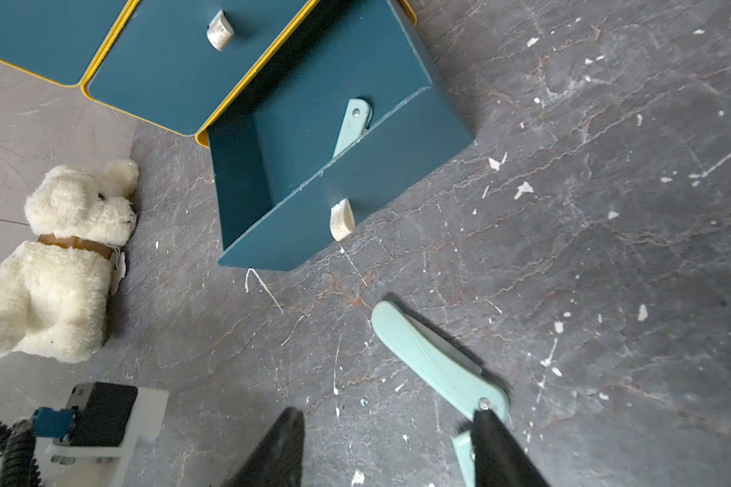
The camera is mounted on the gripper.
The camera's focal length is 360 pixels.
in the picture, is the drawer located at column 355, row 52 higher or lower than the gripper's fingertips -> The drawer located at column 355, row 52 is higher in the picture.
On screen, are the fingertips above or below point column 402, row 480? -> The fingertips appear above point column 402, row 480 in the photo.
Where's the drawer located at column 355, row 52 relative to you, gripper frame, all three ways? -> Approximately 3 centimetres to the left, 7 centimetres up and 27 centimetres forward.
